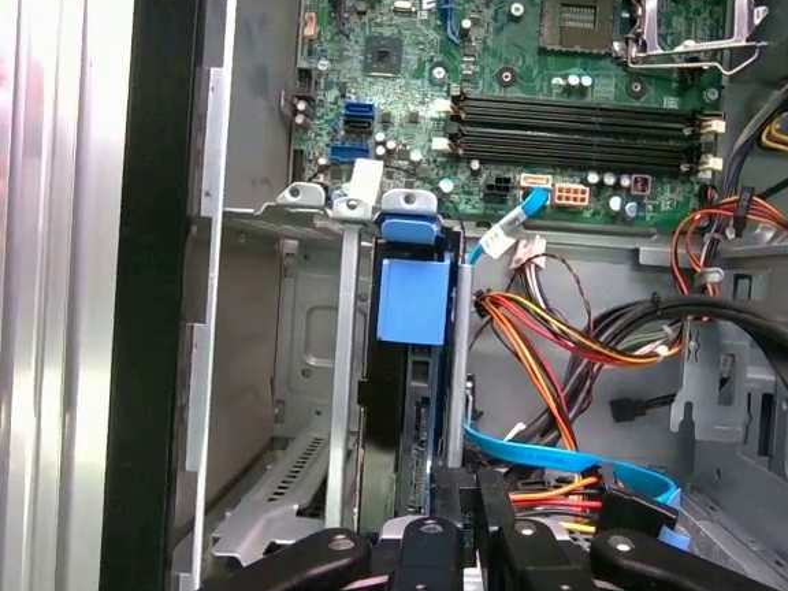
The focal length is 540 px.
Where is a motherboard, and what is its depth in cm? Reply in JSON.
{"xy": [467, 66], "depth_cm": 30.8}
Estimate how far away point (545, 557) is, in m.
0.097
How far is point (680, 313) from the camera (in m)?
0.267
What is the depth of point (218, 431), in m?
0.221
